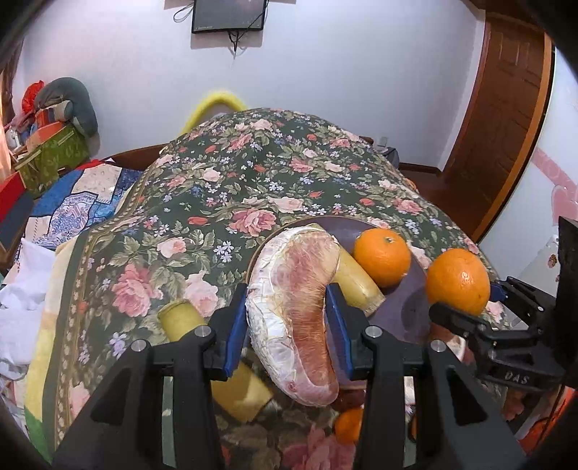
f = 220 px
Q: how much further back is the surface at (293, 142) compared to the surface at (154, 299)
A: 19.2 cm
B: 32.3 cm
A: B
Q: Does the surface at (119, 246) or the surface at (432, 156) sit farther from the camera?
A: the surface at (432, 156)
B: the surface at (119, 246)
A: A
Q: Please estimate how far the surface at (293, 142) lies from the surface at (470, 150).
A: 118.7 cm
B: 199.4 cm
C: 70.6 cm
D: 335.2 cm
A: B
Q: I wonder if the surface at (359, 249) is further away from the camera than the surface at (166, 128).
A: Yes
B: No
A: B
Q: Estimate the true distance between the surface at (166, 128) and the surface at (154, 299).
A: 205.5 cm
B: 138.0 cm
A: B
